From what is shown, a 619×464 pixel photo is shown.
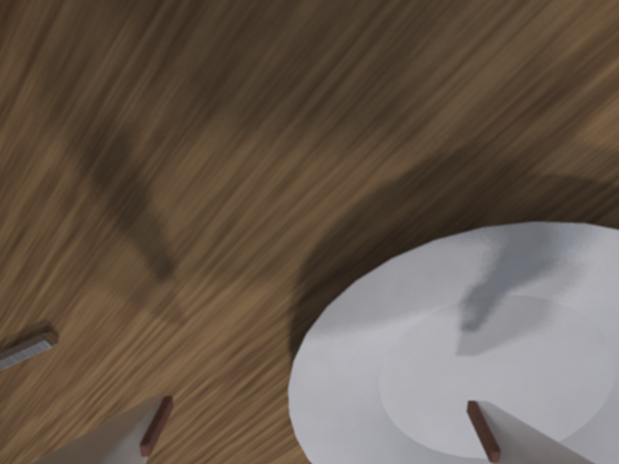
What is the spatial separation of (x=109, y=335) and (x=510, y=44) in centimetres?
16.0

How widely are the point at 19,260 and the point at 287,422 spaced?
11.5cm

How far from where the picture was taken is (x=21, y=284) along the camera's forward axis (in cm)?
15.6

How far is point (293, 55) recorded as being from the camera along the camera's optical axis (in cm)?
11.2

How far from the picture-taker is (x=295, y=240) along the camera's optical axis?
13.8 cm

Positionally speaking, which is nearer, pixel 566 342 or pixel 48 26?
pixel 48 26

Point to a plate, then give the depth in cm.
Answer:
(503, 342), 14.4 cm

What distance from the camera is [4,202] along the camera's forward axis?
5.54 inches

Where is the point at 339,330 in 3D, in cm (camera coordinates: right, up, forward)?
(0.9, -3.0, 13.4)

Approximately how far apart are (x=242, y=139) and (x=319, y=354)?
0.230ft

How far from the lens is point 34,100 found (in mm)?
124

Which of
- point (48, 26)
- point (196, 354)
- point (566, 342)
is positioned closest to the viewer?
point (48, 26)

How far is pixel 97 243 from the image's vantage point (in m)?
0.145

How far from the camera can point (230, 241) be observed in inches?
5.51

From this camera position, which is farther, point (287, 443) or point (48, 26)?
point (287, 443)

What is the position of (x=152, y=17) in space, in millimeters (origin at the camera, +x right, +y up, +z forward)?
(-39, 54, 111)

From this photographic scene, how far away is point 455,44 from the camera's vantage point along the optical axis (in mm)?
108
